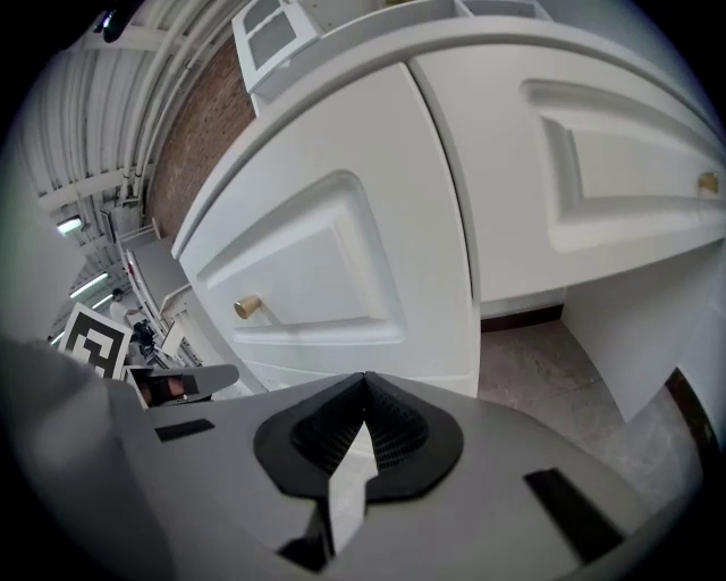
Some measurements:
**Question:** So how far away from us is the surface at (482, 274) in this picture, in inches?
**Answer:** Roughly 3.5 in

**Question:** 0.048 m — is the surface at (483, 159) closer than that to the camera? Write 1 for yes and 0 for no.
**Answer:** 0

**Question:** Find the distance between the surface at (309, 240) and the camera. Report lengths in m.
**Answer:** Roughly 0.113 m

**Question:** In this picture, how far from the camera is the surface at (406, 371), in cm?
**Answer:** Roughly 14.3 cm

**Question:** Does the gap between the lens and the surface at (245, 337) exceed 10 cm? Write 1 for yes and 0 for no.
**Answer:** 1

